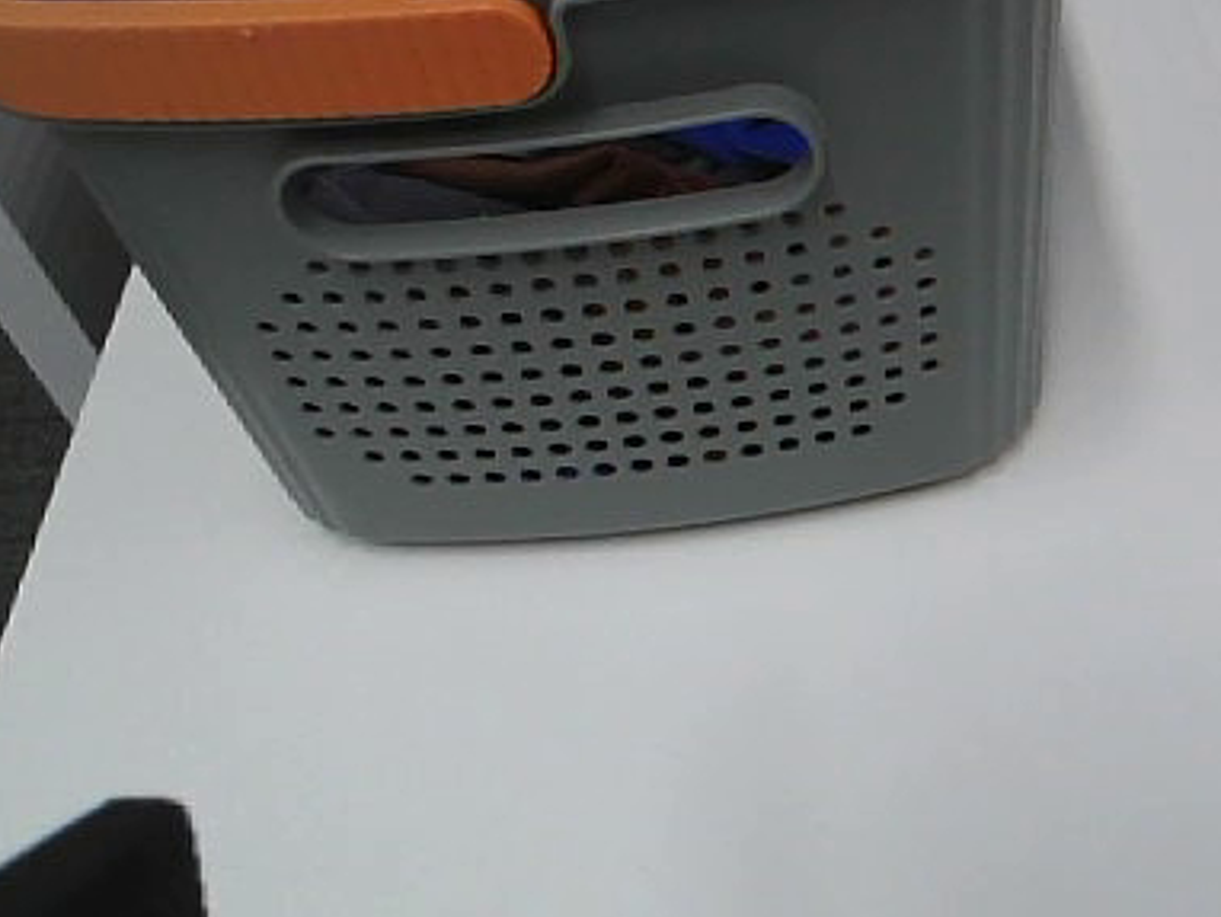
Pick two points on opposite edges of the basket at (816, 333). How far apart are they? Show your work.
Actual size ≈ 21.9 cm
Edges: (78, 167), (1043, 167)
Size in pixels = 1043 - 78 = 965 px
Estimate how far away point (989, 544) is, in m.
0.45
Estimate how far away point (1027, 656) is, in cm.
42.2
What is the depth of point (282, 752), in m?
0.43
